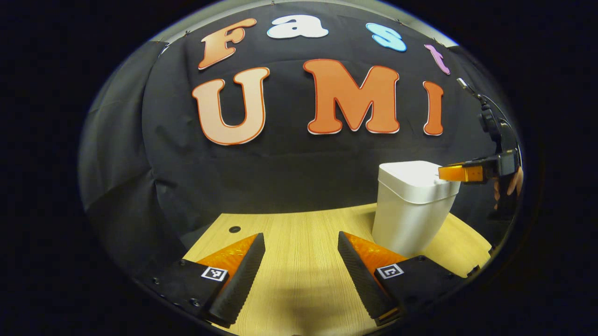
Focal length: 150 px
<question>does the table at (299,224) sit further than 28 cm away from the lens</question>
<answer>yes</answer>
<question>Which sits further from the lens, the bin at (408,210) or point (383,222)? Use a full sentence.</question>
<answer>Comparing the bin at (408,210) and point (383,222), the more distant object is point (383,222).</answer>
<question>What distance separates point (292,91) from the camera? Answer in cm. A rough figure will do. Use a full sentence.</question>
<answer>As far as I can tell, point (292,91) is 41 cm from the camera.</answer>
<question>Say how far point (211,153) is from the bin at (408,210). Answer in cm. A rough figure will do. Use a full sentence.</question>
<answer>Measured in 3D, the distance from point (211,153) to the bin at (408,210) is 64 cm.</answer>
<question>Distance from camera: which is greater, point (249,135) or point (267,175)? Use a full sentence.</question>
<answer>Checking point (249,135) against point (267,175), the farther from the camera turns out to be point (267,175).</answer>
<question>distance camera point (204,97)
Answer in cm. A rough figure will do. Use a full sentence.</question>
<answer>Looking through the camera, point (204,97) is about 39 cm away.</answer>
